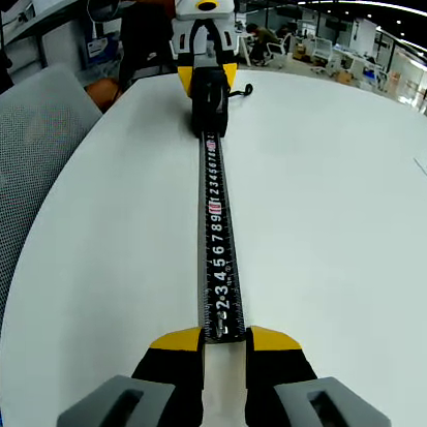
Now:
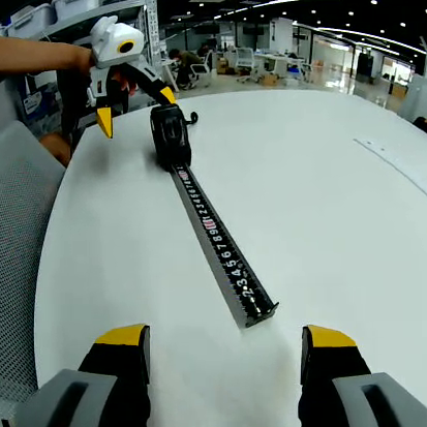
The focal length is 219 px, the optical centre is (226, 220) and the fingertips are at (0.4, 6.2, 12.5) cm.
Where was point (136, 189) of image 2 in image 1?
[159, 151]
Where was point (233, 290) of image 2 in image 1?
[205, 295]
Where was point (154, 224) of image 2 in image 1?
[160, 193]
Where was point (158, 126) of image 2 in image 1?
[196, 88]
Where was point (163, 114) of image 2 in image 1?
[206, 76]
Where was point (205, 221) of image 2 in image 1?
[211, 203]
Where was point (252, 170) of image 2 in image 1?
[291, 159]
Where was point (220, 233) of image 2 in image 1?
[223, 222]
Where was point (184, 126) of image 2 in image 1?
[226, 93]
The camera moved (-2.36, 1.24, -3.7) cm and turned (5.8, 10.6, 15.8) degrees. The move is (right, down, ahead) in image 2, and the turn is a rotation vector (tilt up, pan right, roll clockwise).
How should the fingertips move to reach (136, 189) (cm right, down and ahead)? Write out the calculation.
Same point in image 1: (159, 151)
Lens distortion: small
Corrected for the turn = (159, 151) rotated by (-5.8, -10.6, -15.8) degrees = (99, 197)
Shift in x = 99 - 136 = -37 px
Pixels from centre = 99 - 226 = -127 px
Depth = (focal length * move right - pixels from centre * move ahead) / shift = (219 * (-2.36) - (-127) * (-3.7)) / (-37) = (-516.84 - 469.9) / (-37) = -986.74 / (-37) = 26.7 cm
Right of the camera ~ -11.7 cm
Down from the camera ~ -4.0 cm
From the fingertips = (right, down, depth) - fingertips = (-11.7, -4.0, 26.7) - (0.4, 6.2, 12.5) = (-12.1, -10.2, 14.2) cm
Between the fingers? no
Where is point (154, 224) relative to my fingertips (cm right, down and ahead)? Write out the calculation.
Same point in image 1: (160, 193)
Lens distortion: small
Corrected for the turn = (160, 193) rotated by (-5.8, -10.6, -15.8) degrees = (111, 240)
Shift in x = 111 - 154 = -43 px
Pixels from centre = 111 - 226 = -115 px
Depth = (focal length * move right - pixels from centre * move ahead) / shift = (219 * (-2.36) - (-115) * (-3.7)) / (-43) = (-516.84 - 425.5) / (-43) = -942.34 / (-43) = 21.9 cm
Right of the camera ~ -7.5 cm
Down from the camera ~ 0.5 cm
From the fingertips = (right, down, depth) - fingertips = (-7.5, 0.5, 21.9) - (0.4, 6.2, 12.5) = (-7.9, -5.7, 9.4) cm
Between the fingers? no
